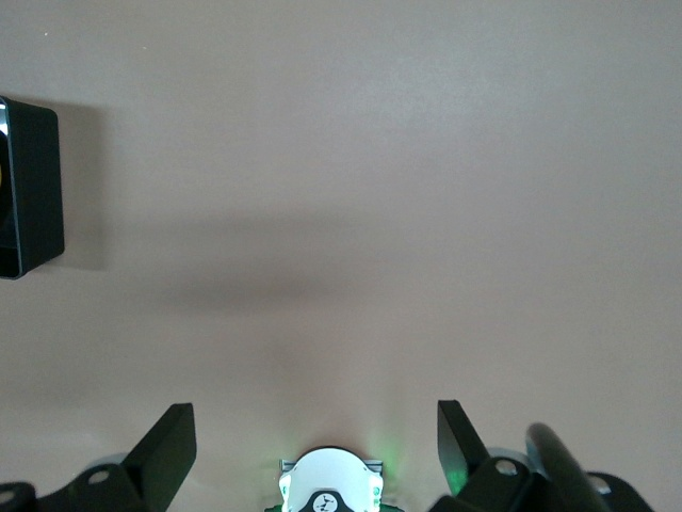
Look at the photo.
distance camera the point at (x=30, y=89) roughly 59.0 cm
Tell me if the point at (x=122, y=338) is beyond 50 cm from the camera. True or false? true
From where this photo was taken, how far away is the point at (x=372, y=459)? roughly 74.7 cm
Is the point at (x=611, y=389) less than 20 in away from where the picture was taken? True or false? false
